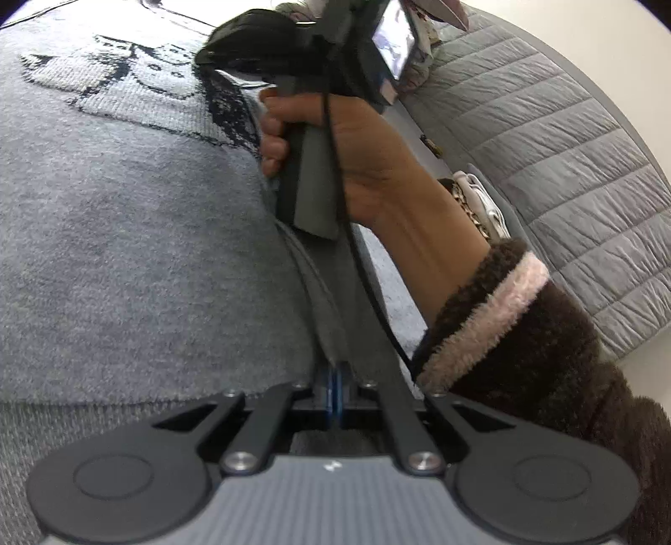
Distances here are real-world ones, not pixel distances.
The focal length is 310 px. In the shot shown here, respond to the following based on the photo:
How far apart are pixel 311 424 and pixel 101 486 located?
0.07 meters

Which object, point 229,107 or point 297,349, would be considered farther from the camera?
point 229,107

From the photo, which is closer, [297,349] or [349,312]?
[297,349]

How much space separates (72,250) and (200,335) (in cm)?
6.6

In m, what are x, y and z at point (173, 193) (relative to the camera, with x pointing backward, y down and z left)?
(-0.140, -0.052, 0.082)

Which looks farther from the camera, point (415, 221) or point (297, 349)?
point (415, 221)

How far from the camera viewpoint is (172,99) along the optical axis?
167 mm

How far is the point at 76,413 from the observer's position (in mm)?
70

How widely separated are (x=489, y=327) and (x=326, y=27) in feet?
0.63

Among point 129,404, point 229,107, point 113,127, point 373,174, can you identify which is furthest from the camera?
point 229,107

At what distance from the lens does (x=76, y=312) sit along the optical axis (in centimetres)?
8.5

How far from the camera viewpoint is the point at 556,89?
0.64 m

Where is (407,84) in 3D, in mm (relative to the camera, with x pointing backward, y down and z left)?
(-879, -722, -254)

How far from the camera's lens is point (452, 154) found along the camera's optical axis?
31.71 inches

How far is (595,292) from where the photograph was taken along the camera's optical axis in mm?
535

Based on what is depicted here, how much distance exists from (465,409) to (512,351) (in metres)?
0.07

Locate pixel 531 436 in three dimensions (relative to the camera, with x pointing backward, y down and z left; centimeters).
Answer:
(-6.3, 3.6, -5.1)

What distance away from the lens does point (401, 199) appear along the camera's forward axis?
184 mm

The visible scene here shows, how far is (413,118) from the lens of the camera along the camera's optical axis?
90.1 cm

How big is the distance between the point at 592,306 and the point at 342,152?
69.2 cm

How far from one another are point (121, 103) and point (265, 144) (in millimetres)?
103

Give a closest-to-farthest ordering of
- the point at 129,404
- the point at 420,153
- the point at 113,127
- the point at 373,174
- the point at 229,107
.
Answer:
the point at 129,404, the point at 113,127, the point at 373,174, the point at 229,107, the point at 420,153

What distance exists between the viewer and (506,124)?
722mm
